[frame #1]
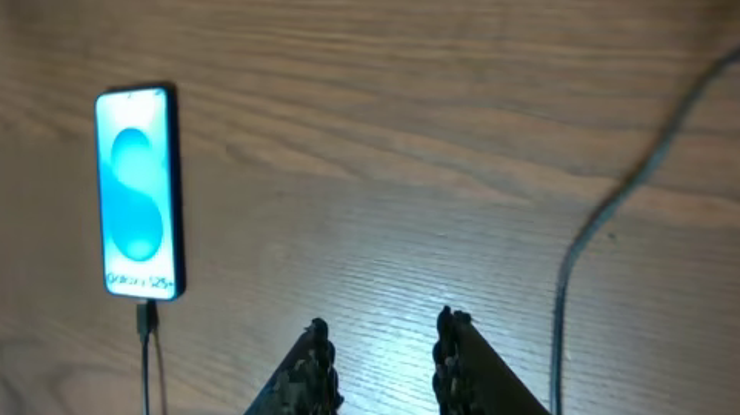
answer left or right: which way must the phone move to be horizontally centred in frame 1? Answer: right
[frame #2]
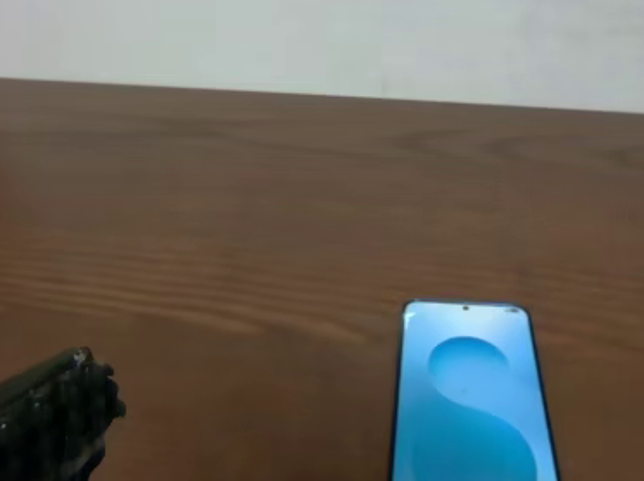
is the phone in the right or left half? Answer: right
